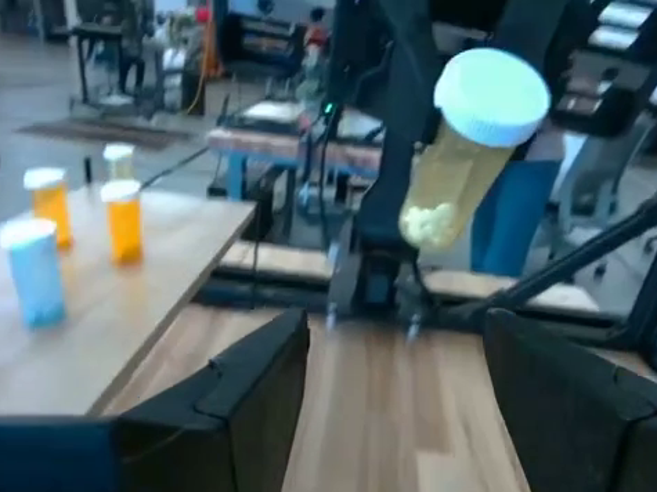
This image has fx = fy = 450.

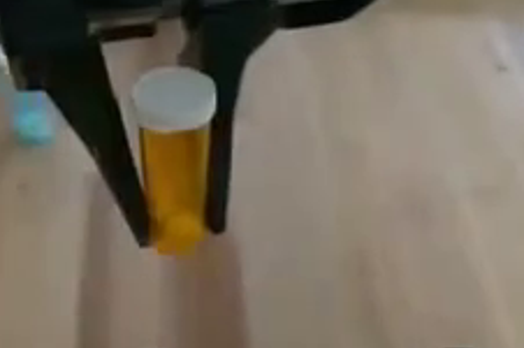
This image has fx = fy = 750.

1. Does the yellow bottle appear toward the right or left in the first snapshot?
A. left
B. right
A
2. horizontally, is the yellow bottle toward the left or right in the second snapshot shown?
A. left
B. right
A
